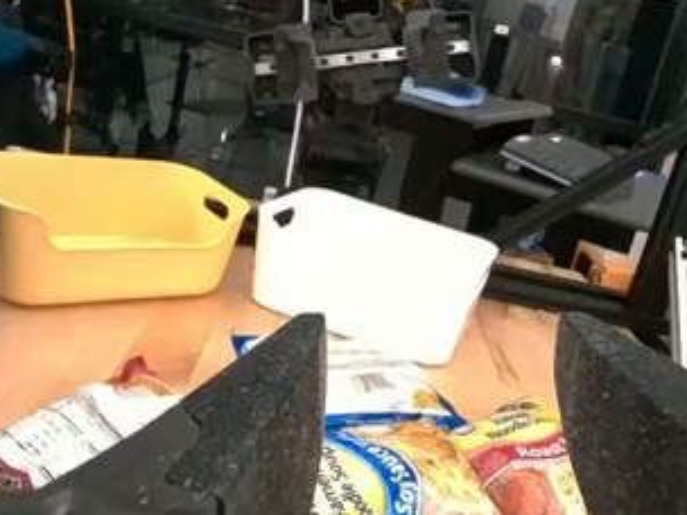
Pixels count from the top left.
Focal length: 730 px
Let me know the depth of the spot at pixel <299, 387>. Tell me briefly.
The spot at pixel <299, 387> appears at a camera distance of 84 mm.
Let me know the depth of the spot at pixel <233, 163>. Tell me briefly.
The spot at pixel <233, 163> appears at a camera distance of 3512 mm.
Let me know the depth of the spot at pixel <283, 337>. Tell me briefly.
The spot at pixel <283, 337> appears at a camera distance of 97 mm.
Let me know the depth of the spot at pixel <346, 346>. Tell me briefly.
The spot at pixel <346, 346> appears at a camera distance of 600 mm.
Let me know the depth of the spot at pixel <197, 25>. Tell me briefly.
The spot at pixel <197, 25> appears at a camera distance of 3332 mm.
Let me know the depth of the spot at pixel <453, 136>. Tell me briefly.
The spot at pixel <453, 136> appears at a camera distance of 1198 mm.
